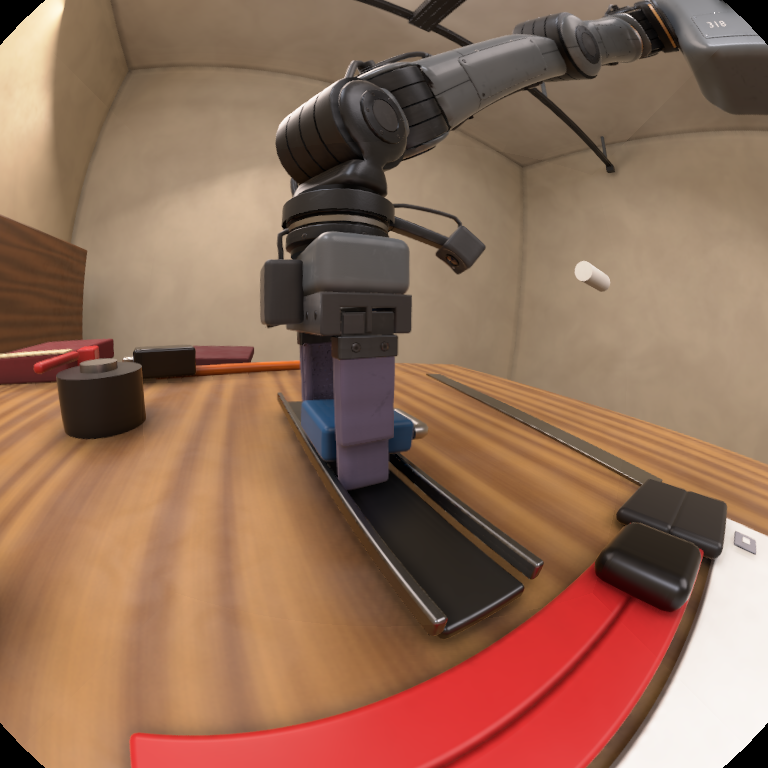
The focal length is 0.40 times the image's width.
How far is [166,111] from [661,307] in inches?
142.36

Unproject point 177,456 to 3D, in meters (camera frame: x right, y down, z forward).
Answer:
(-0.161, 0.057, 0.199)

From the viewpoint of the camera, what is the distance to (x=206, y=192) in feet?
4.585

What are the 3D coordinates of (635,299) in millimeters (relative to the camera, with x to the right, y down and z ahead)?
(1867, -627, 1698)

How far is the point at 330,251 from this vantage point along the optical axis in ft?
0.422

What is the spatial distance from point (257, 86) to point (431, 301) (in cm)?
212.4

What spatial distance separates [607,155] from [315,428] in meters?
3.098

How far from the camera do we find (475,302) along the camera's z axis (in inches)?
97.91

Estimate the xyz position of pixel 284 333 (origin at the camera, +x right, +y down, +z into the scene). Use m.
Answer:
(-0.622, -0.316, 1.846)

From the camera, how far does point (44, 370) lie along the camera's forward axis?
0.158 meters

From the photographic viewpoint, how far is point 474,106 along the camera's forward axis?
18.5cm

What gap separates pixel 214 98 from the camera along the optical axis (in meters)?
1.187

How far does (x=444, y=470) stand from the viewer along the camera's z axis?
0.233m

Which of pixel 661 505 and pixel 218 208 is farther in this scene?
pixel 218 208

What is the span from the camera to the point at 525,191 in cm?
247.9

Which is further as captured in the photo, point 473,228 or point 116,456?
point 473,228

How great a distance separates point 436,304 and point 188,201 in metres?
1.901

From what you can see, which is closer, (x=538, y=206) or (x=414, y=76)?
(x=414, y=76)

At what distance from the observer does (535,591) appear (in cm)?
10.8

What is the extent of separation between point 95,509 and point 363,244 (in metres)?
0.212

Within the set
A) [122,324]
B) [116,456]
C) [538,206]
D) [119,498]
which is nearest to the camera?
[119,498]

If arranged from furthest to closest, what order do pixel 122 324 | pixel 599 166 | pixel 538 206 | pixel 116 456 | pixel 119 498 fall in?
pixel 538 206
pixel 599 166
pixel 122 324
pixel 116 456
pixel 119 498

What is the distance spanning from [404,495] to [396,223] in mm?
166
